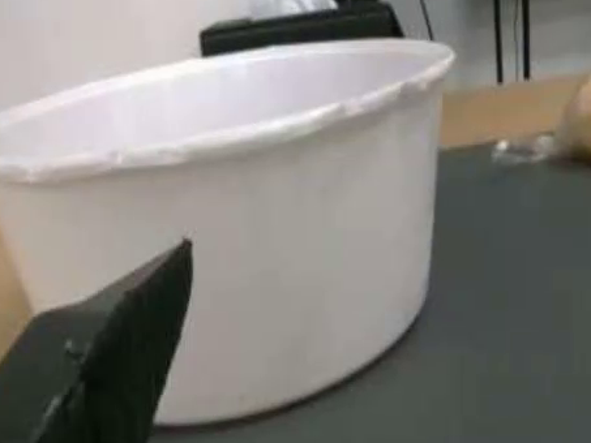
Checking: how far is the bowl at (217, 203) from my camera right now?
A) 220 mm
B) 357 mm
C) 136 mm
A) 220 mm
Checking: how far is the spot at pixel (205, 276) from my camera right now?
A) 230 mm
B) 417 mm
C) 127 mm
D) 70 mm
A) 230 mm
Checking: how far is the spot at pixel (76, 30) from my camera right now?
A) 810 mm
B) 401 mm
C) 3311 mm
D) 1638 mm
A) 810 mm
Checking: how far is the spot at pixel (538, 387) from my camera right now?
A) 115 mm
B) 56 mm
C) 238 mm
C) 238 mm
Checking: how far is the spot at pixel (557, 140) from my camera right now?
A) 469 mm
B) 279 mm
A) 469 mm
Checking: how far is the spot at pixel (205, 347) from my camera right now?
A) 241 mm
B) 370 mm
A) 241 mm
